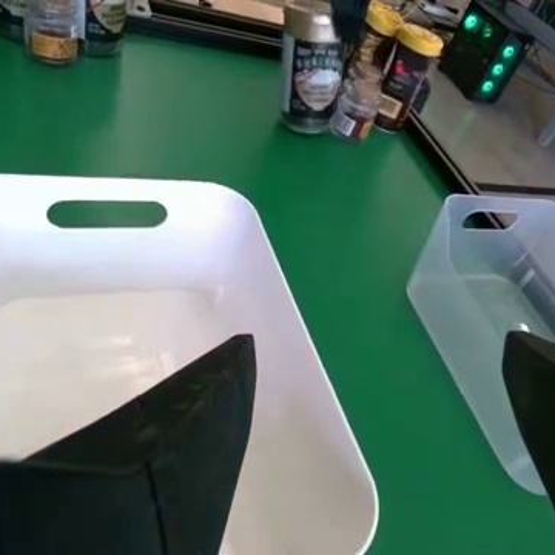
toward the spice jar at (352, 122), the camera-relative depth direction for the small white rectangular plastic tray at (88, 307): farther
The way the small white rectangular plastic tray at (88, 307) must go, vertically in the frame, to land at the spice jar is up.
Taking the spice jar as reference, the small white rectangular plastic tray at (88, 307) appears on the left side in the photo.
